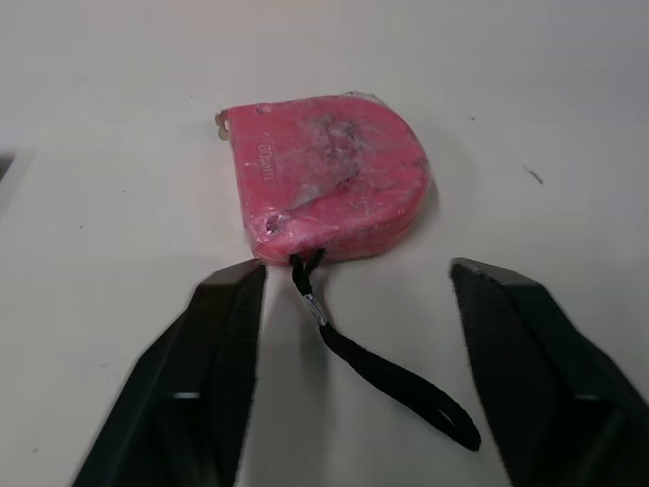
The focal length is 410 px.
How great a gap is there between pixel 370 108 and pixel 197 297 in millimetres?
91

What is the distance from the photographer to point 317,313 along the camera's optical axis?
0.112 metres

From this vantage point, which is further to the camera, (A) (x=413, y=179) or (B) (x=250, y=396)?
(A) (x=413, y=179)

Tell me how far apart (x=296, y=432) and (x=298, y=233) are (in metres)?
0.050

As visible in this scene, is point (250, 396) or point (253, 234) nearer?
point (250, 396)

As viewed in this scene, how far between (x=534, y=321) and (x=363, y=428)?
50mm

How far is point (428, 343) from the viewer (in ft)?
0.360

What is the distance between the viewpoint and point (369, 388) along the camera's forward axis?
0.335ft

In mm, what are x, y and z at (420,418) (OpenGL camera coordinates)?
(23, -42, -98)

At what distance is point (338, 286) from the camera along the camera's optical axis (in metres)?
0.121

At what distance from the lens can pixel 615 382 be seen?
0.203ft

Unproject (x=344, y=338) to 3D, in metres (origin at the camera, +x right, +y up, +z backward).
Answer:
(0.005, -0.025, -0.108)

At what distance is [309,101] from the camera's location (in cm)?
14.0

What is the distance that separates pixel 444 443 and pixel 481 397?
0.56 inches

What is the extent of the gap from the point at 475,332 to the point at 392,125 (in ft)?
0.234

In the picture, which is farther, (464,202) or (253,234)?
(464,202)

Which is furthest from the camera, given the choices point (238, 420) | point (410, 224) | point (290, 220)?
point (410, 224)

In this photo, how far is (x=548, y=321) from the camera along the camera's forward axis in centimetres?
6.9

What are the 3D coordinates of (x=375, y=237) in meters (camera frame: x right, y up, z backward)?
(0.015, 0.002, -0.119)

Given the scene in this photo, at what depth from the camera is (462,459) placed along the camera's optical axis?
0.092m

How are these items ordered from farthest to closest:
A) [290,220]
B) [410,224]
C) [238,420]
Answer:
[410,224]
[290,220]
[238,420]

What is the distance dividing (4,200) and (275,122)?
0.097 meters

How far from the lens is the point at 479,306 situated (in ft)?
0.304
